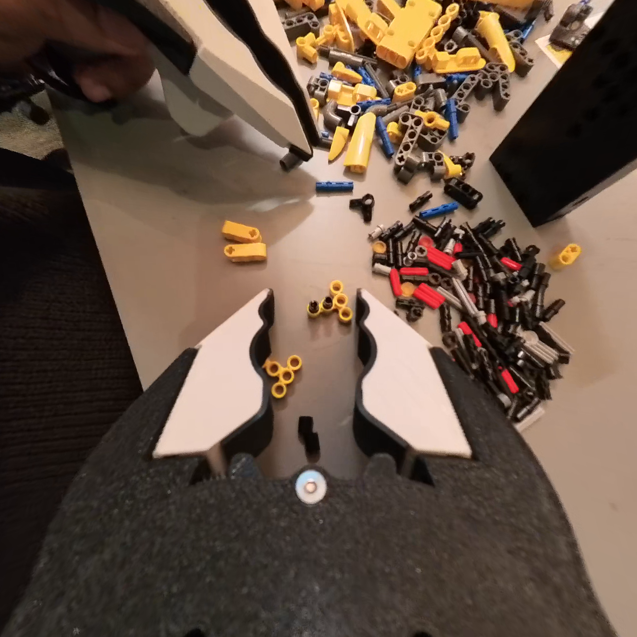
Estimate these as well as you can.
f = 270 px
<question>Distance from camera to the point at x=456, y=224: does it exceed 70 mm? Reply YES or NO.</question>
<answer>YES.</answer>
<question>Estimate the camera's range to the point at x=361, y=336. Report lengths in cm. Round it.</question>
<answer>~12 cm.</answer>
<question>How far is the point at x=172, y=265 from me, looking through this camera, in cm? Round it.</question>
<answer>~16 cm.</answer>
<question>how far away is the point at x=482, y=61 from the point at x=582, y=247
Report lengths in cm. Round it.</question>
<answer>~15 cm.</answer>
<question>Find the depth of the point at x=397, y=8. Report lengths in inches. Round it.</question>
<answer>~8 in.</answer>
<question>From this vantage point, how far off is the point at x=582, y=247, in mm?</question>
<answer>~166 mm.</answer>
